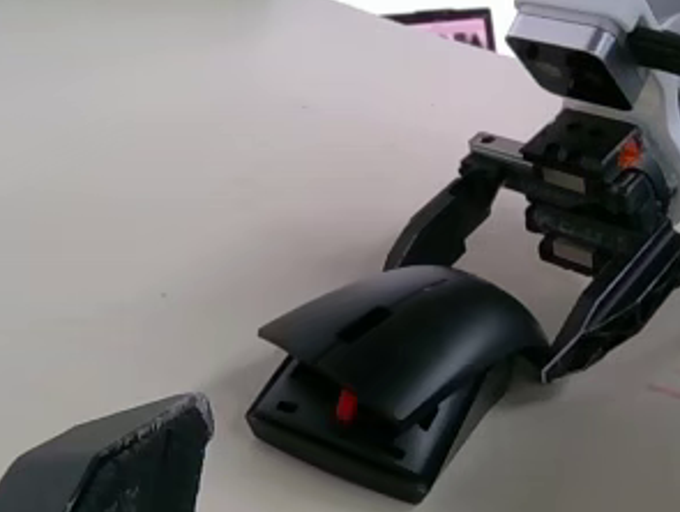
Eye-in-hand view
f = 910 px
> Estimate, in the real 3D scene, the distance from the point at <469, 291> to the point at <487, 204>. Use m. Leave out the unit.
0.087
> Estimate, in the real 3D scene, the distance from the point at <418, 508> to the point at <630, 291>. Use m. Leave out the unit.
0.115
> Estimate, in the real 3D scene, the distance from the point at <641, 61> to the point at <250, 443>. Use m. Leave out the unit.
0.180
